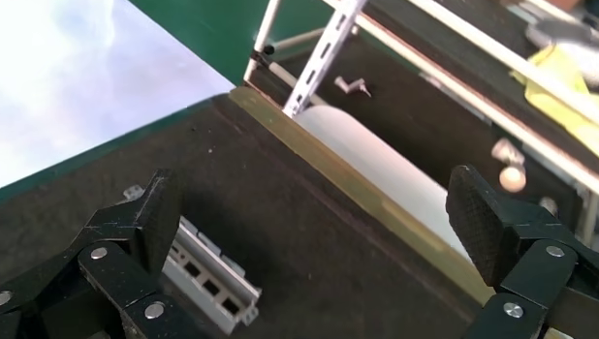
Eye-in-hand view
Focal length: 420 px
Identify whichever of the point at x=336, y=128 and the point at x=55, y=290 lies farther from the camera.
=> the point at x=336, y=128
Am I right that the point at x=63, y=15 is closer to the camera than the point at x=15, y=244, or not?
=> no
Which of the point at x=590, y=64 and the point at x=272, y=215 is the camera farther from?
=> the point at x=590, y=64
